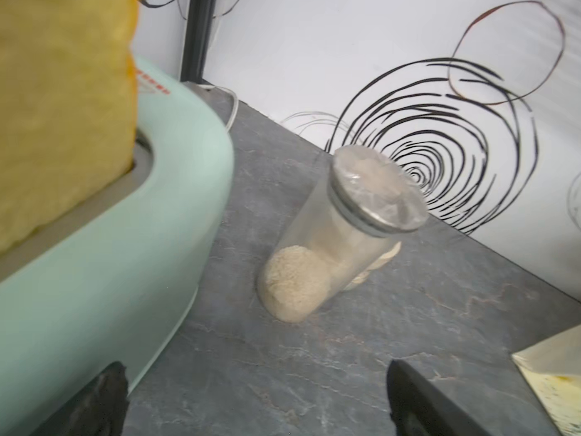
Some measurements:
the tall jar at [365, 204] relative offset (hand frame) (mm) = 63 to the right / 20 up / 83 forward
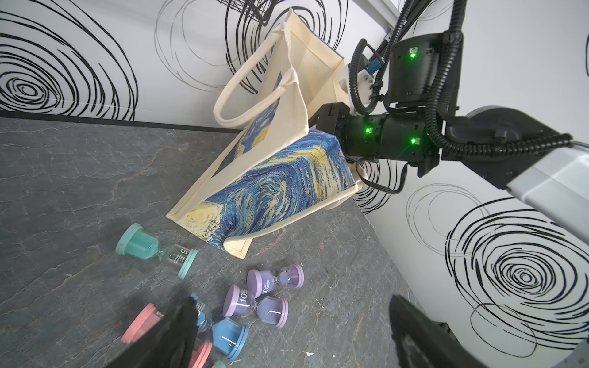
the purple cap at [281, 323] relative offset (hand frame) (mm) = 19 to the left / 256 down / 145 forward
